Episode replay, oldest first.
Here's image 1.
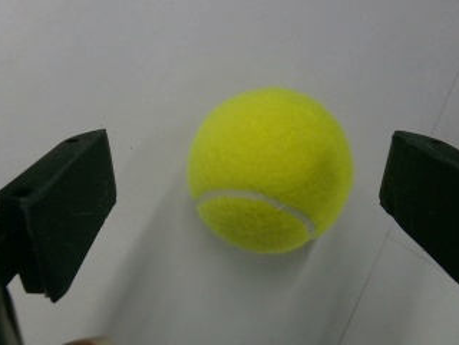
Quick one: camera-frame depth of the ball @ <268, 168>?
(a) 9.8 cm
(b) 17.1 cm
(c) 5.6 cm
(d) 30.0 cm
(a) 9.8 cm
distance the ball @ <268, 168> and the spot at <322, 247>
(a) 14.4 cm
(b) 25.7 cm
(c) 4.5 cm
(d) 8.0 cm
(d) 8.0 cm
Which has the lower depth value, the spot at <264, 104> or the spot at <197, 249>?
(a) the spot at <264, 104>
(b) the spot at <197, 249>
(a) the spot at <264, 104>
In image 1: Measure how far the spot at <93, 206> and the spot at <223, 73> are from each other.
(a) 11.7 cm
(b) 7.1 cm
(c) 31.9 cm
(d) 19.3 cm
(a) 11.7 cm
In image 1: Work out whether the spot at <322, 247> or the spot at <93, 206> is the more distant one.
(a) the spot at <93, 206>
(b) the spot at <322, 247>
(b) the spot at <322, 247>
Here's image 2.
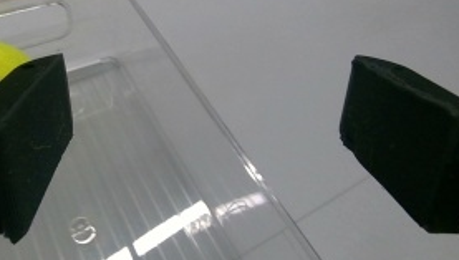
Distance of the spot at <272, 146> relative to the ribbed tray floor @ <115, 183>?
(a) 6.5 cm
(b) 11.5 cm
(b) 11.5 cm
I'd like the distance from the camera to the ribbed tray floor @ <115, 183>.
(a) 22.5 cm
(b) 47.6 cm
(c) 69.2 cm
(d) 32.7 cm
(a) 22.5 cm
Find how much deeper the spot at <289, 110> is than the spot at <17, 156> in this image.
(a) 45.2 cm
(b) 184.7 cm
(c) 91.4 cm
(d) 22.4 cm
(d) 22.4 cm
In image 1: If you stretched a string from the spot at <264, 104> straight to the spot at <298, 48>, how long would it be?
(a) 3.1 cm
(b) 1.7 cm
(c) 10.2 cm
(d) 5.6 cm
(c) 10.2 cm
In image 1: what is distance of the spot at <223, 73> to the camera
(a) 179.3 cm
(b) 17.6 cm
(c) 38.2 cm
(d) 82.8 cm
(b) 17.6 cm
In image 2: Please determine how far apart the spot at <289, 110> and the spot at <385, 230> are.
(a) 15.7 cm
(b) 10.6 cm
(b) 10.6 cm
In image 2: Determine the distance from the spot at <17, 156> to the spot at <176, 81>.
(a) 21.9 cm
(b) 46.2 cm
(a) 21.9 cm
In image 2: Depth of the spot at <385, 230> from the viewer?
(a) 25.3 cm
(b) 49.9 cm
(a) 25.3 cm
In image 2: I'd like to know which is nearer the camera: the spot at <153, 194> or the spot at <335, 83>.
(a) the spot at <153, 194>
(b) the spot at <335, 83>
(a) the spot at <153, 194>
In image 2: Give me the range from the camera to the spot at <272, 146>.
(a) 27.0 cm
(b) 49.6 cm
(a) 27.0 cm
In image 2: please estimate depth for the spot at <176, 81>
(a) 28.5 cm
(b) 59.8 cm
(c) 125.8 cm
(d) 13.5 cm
(a) 28.5 cm
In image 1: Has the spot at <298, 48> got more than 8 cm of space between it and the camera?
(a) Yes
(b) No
(a) Yes
